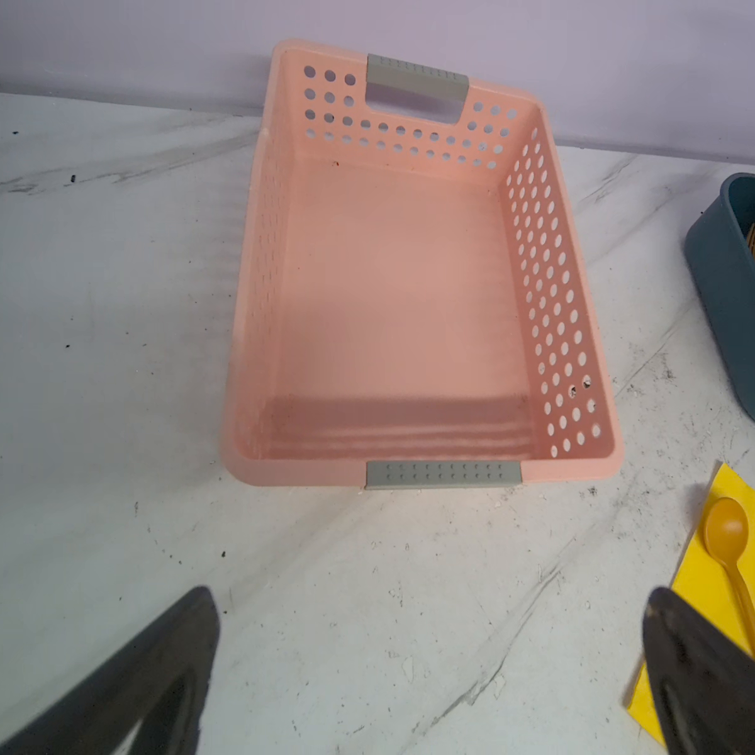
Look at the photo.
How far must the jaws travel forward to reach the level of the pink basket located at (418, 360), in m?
0.229
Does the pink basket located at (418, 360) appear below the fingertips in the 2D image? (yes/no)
no
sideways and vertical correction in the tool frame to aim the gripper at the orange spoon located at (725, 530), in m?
0.218 to the right and 0.152 down
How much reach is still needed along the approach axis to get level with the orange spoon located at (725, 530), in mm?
168
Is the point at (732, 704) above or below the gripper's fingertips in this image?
below
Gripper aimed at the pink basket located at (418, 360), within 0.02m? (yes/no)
no
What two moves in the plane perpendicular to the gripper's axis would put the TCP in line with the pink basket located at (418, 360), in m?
0.009 to the left and 0.049 down
